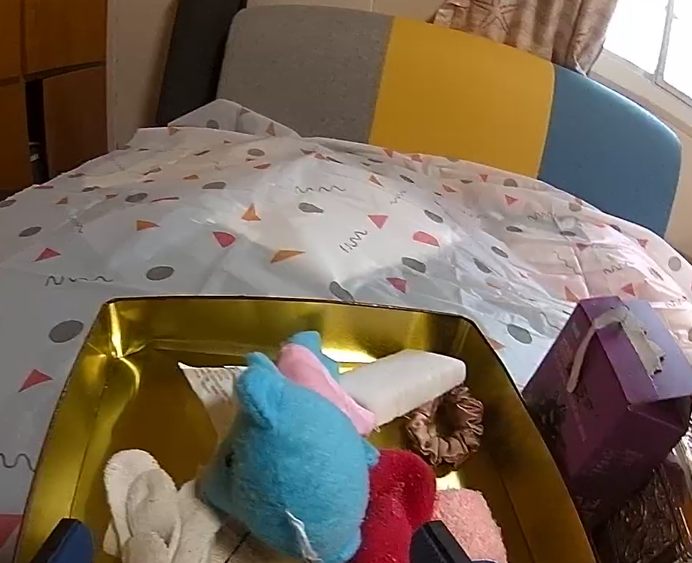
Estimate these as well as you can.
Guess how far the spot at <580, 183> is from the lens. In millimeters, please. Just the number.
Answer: 970
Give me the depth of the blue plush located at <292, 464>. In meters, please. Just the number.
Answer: 0.152
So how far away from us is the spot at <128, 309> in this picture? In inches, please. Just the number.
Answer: 12.0
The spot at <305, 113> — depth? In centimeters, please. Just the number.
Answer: 103.1
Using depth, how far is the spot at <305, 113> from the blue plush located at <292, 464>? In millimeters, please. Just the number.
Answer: 993
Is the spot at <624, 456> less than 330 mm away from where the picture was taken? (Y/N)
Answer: Y
